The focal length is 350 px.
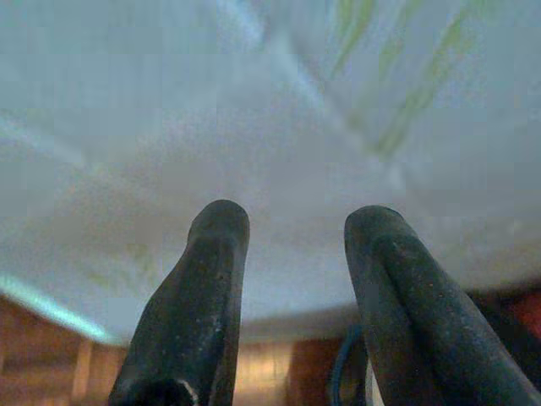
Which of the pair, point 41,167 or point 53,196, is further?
point 53,196

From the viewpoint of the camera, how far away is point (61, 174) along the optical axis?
164 millimetres

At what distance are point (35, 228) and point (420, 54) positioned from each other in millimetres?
226

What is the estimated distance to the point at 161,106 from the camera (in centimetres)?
13.3

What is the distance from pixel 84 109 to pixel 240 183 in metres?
0.082

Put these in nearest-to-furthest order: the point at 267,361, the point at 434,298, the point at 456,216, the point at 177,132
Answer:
the point at 434,298 → the point at 177,132 → the point at 456,216 → the point at 267,361

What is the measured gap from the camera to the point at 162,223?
0.716 ft

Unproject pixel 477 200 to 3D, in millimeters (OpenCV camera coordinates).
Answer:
(145, -5, 239)

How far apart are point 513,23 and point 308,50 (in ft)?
0.232

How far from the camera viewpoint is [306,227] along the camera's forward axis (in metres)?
0.245

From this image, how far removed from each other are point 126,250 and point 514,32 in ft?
0.823

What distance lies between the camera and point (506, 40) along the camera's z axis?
0.122m

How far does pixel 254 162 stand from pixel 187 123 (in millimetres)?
42

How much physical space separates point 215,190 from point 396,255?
13.3 cm

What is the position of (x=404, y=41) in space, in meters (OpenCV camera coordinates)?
(0.046, -0.058, 0.118)

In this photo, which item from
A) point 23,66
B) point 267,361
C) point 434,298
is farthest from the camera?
point 267,361

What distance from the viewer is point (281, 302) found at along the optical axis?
0.450 metres

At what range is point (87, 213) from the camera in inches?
7.80

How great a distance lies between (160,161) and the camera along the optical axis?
162 millimetres

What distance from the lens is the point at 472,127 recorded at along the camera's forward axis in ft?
0.538

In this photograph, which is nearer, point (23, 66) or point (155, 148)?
point (23, 66)

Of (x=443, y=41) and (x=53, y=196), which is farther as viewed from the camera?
(x=53, y=196)

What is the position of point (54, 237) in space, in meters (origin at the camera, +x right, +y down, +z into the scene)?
(-0.141, 0.019, 0.221)
